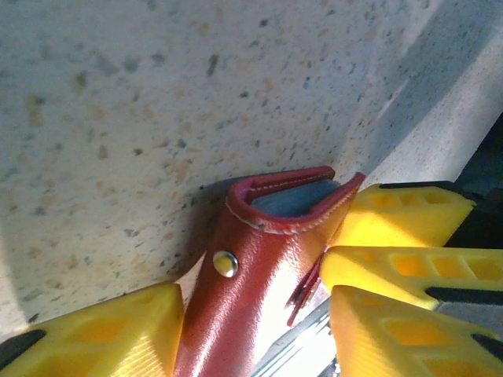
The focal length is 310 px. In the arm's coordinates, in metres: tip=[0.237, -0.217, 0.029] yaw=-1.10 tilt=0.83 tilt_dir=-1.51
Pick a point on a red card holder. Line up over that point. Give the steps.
Red card holder: at (238, 313)
Spot straight below the gripper: (255, 300)
Offset right in the image ≈ -0.008 m
Offset up in the image ≈ 0.009 m (measured in the arm's xy plane; from this camera angle, the point appears below the landing spot)
Image right, in the arm's axes = (cos(yaw), sin(yaw)) = (cos(-1.10), sin(-1.10)) = (0.454, -0.891)
Image up, in the arm's axes = (-sin(yaw), cos(yaw)) = (0.891, 0.454)
Move = offset right * image right + offset up * image up = -0.008 * (0.454, -0.891) + 0.009 * (0.891, 0.454) = (0.004, 0.011) m
Target = tip + move = (0.237, -0.217) + (0.004, 0.011) = (0.241, -0.206) m
Distance to move = sqrt(0.004^2 + 0.011^2) = 0.012 m
Lined up already (within 0.02 m)? 0.012 < 0.02, so yes
